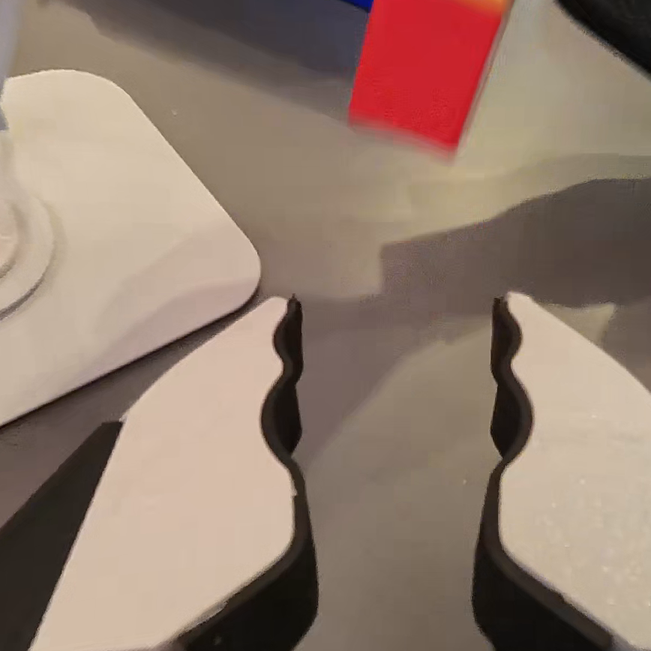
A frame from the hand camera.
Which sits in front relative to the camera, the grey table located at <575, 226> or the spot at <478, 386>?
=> The spot at <478, 386>.
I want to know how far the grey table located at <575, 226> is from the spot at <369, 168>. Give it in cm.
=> ~13.4 cm.
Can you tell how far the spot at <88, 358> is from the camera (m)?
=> ~0.257 m.
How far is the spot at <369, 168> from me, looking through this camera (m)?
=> ~0.353 m.
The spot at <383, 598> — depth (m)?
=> ~0.228 m.
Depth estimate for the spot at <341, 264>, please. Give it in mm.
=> ~312 mm.
